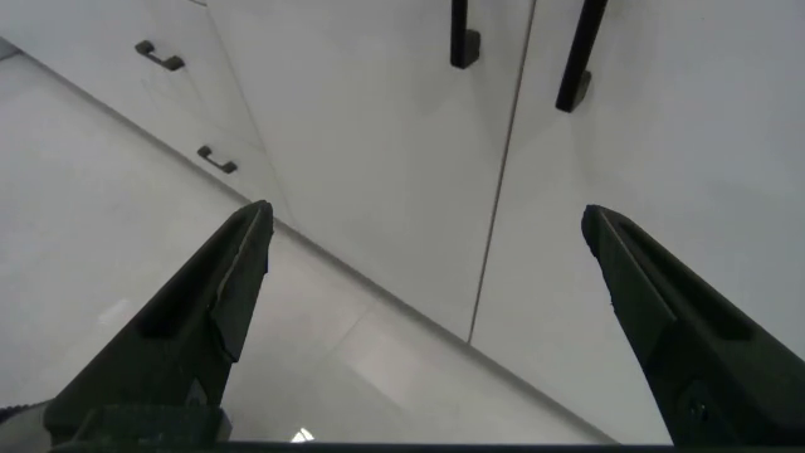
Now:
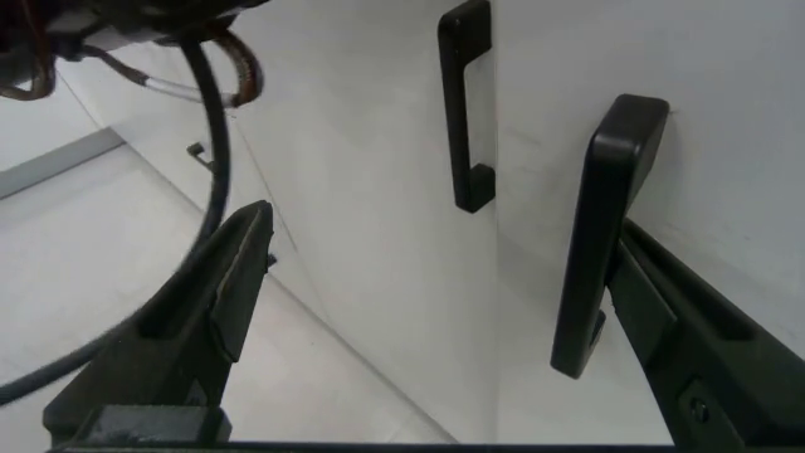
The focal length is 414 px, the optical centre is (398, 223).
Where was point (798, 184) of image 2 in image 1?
out of view
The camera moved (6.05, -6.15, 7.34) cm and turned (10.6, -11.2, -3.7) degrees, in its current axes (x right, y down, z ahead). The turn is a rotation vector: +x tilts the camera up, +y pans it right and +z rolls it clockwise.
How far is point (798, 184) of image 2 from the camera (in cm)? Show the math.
Same point in image 1: out of view, so can't triangulate
Depth by eye ≈ 12.9 cm
